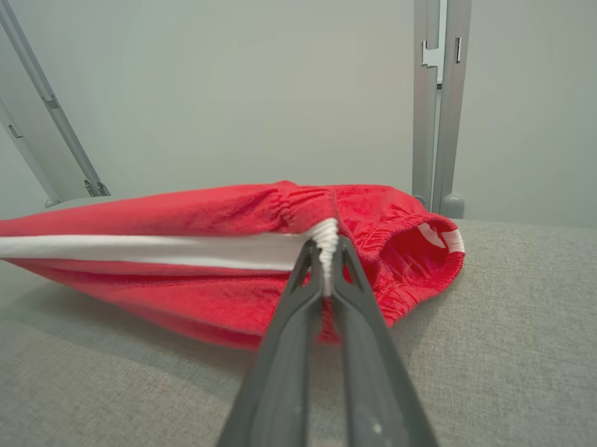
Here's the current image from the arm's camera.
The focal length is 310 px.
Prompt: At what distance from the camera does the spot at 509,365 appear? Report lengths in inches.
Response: 6.3

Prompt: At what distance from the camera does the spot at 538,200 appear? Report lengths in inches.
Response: 19.6

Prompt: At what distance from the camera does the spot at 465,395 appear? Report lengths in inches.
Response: 5.9

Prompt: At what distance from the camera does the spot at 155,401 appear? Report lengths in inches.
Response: 7.1

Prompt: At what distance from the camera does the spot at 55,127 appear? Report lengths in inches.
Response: 36.7

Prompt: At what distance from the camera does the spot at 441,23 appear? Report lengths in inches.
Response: 17.0

